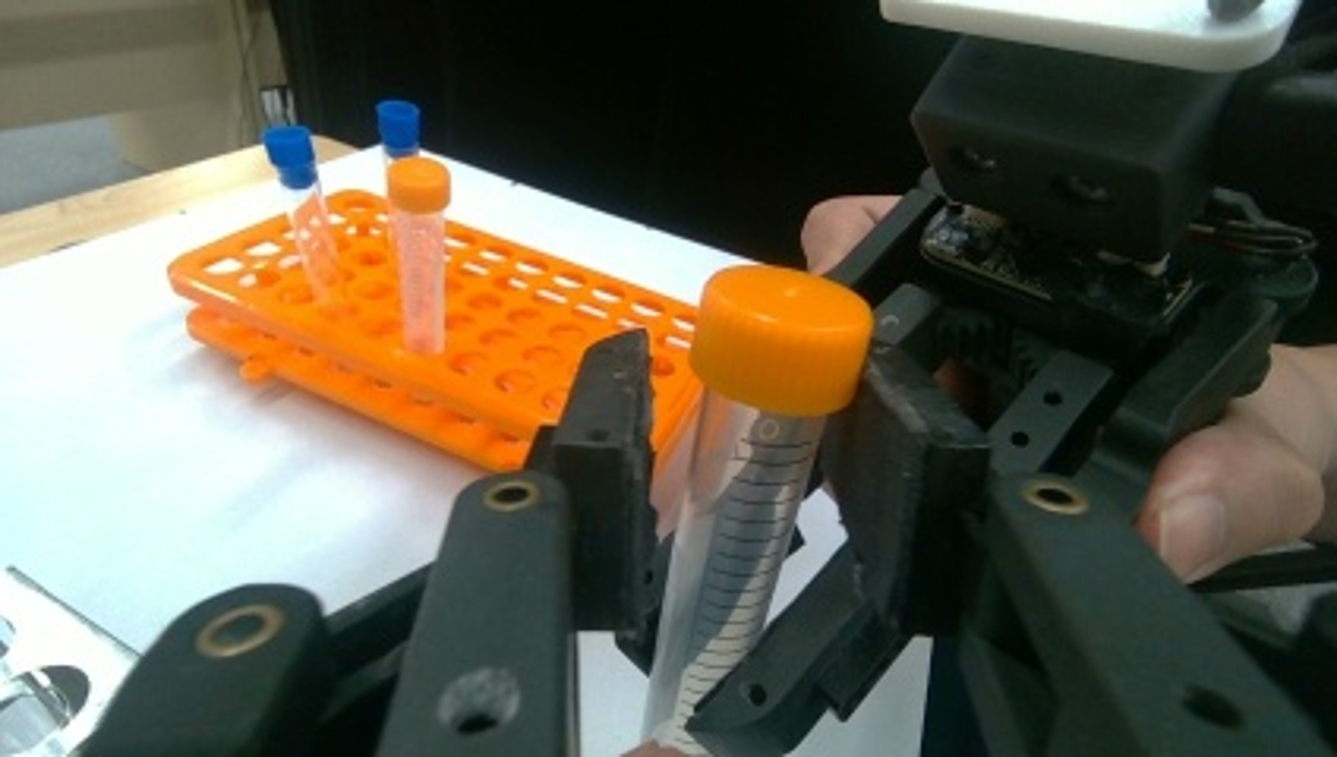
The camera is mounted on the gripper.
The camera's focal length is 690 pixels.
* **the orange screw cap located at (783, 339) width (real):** 2 cm.
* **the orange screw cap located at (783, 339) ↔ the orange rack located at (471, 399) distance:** 21 cm.
